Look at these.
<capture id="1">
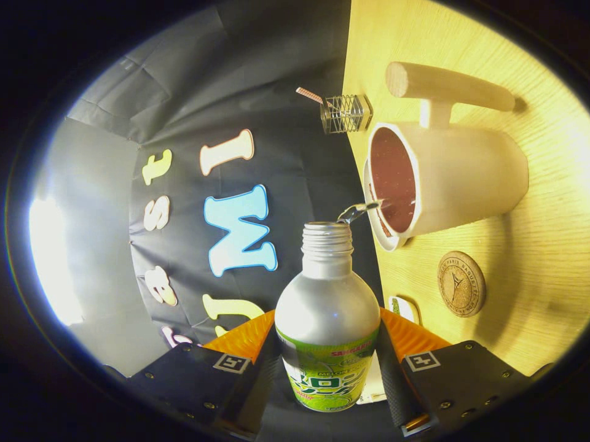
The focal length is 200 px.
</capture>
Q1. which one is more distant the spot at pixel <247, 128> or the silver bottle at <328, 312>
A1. spot at pixel <247, 128>

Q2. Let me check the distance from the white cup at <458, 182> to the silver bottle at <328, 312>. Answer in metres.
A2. 0.10

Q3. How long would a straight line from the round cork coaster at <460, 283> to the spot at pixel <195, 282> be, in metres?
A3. 0.86

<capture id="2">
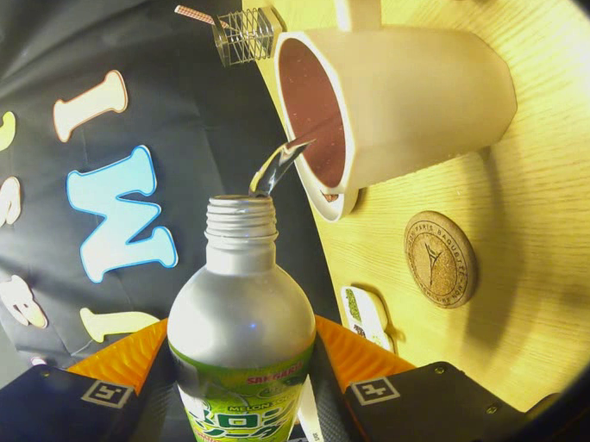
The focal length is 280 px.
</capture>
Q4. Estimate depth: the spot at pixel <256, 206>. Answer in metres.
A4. 0.10

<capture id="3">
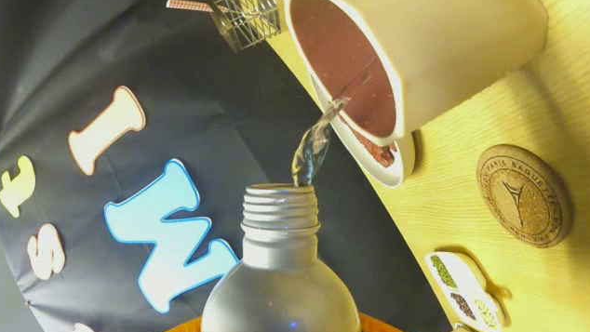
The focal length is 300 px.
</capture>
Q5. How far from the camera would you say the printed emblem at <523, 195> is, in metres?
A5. 0.18

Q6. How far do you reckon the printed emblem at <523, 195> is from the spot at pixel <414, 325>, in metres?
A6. 0.54

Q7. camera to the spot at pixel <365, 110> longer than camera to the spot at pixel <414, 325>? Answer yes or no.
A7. No.

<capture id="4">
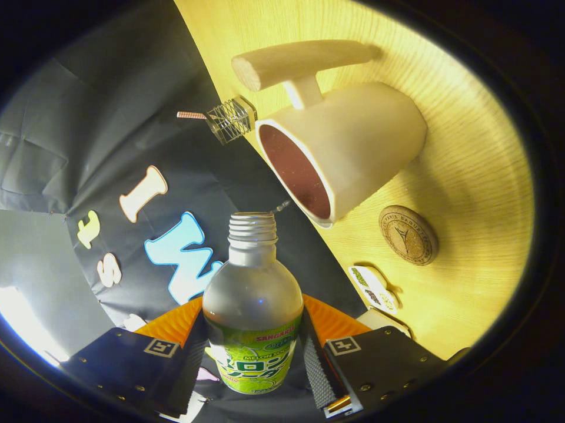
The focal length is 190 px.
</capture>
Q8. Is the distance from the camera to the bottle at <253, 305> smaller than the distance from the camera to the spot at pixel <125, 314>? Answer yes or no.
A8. Yes.

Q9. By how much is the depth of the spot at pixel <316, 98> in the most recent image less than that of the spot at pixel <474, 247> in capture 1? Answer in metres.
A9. 0.06

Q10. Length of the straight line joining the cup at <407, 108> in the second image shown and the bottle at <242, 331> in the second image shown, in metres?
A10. 0.11

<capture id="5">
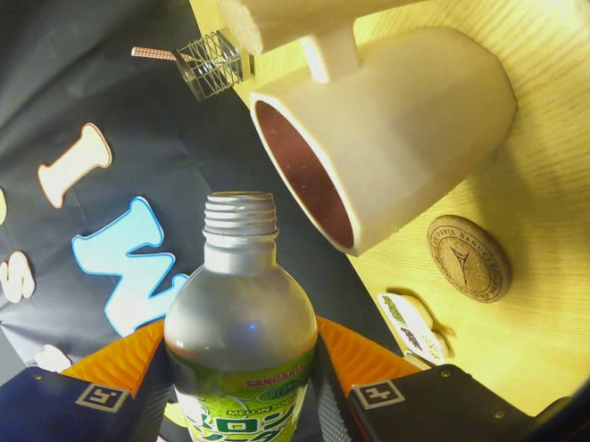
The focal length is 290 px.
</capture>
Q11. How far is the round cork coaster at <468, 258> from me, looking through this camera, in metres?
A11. 0.20

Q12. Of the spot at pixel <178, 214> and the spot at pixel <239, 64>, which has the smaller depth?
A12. spot at pixel <239, 64>

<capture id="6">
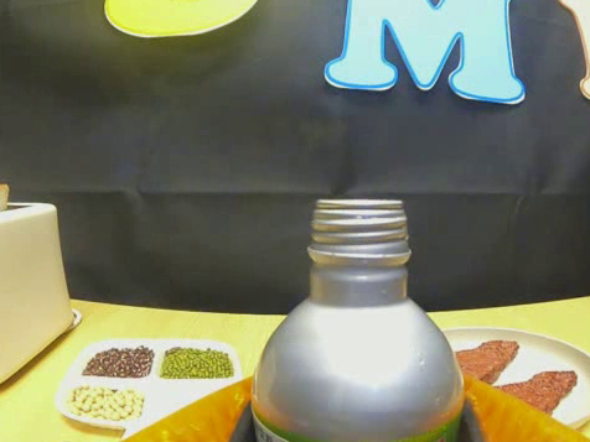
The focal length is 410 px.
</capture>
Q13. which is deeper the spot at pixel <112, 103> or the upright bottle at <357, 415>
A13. spot at pixel <112, 103>

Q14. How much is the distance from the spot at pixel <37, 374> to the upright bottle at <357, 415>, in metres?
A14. 0.36

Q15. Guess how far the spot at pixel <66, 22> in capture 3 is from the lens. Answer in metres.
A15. 0.59

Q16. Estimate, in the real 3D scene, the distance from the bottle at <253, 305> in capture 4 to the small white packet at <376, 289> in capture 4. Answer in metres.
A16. 0.36

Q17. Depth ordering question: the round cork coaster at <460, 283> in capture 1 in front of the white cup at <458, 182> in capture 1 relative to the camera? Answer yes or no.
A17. No.

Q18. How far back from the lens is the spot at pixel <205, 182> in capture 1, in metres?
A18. 0.76

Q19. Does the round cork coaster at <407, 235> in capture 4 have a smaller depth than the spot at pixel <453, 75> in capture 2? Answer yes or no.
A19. No.

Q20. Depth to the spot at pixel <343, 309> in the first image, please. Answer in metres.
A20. 0.09

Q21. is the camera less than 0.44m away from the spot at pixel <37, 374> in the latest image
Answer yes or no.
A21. Yes.

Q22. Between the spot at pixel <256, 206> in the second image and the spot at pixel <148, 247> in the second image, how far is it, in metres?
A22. 0.61

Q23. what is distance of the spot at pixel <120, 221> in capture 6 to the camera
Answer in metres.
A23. 0.55

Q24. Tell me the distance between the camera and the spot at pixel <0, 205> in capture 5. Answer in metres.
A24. 0.58

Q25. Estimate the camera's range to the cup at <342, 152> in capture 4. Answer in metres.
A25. 0.09

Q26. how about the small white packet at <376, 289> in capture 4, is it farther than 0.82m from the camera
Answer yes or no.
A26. No.

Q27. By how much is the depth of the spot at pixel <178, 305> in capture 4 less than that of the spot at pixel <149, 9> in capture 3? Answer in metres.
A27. 0.09

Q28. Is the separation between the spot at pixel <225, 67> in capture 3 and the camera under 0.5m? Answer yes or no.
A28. No.

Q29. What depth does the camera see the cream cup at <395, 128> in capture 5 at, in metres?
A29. 0.09

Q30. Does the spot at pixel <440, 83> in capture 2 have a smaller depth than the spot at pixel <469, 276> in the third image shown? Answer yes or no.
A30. Yes.

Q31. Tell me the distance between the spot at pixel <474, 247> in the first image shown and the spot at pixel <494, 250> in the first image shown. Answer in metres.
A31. 0.03

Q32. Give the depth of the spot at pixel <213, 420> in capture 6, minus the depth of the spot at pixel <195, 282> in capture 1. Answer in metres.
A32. -0.62

